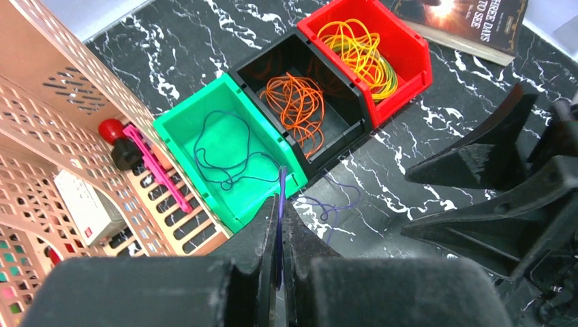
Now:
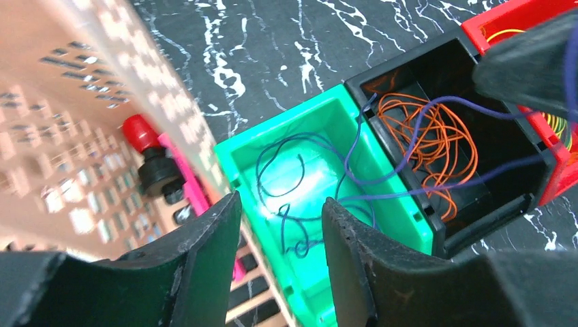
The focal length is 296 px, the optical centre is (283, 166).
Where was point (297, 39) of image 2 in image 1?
[210, 55]
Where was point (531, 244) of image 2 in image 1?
[385, 157]
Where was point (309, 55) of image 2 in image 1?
[219, 64]
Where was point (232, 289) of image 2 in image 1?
[185, 221]
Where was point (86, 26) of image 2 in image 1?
[62, 48]
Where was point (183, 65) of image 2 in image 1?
[136, 86]
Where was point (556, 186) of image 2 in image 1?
[378, 111]
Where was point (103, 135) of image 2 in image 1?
[85, 133]
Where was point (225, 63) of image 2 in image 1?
[164, 80]
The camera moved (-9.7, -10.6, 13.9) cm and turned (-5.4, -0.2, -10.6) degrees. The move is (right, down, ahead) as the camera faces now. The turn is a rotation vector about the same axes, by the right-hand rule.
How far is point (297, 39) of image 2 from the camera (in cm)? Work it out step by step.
Same point in image 1: (210, 55)
Lens distortion: small
Corrected for the turn = (210, 55) rotated by (5.4, 0.2, 10.6) degrees = (233, 10)
Parallax in x = 233 - 297 = -64 px
Pixels from centre = 233 - 283 = -50 px
Depth = (focal length * move right - pixels from centre * move ahead) / parallax = (296 * (-9.7) - (-50) * 13.9) / (-64) = (-2871.2 - (-695)) / (-64) = -2176.2 / (-64) = 34.0 cm
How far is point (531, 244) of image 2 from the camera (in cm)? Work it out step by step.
Same point in image 1: (385, 157)
Lens distortion: small
Corrected for the turn = (385, 157) rotated by (5.4, 0.2, 10.6) degrees = (389, 148)
Parallax in x = 389 - 531 = -142 px
Pixels from centre = 389 - 283 = 106 px
Depth = (focal length * move right - pixels from centre * move ahead) / parallax = (296 * (-9.7) - 106 * 13.9) / (-142) = (-2871.2 - 1473.4) / (-142) = -4344.6 / (-142) = 30.6 cm
